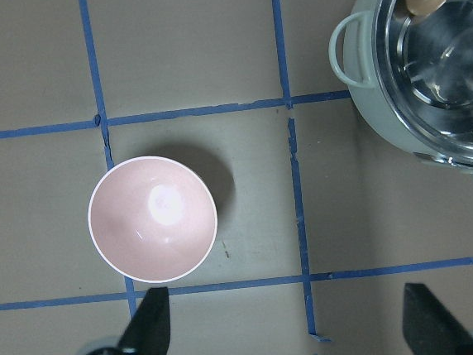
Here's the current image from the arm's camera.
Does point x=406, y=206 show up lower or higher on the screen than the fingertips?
higher
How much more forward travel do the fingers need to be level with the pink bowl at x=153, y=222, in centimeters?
33.8
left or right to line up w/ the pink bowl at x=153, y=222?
left
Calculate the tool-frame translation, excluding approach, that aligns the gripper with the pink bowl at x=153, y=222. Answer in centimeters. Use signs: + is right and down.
[-14.7, 6.6]
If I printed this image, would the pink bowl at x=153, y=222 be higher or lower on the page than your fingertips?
higher
